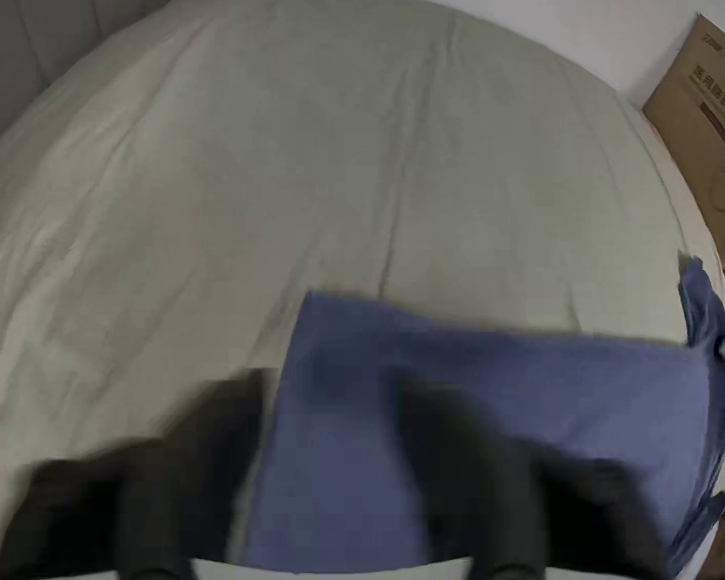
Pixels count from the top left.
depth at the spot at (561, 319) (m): 0.182
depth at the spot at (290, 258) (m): 0.163
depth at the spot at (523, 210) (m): 0.212
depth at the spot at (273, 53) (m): 0.249
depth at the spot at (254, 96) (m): 0.213
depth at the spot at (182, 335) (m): 0.136
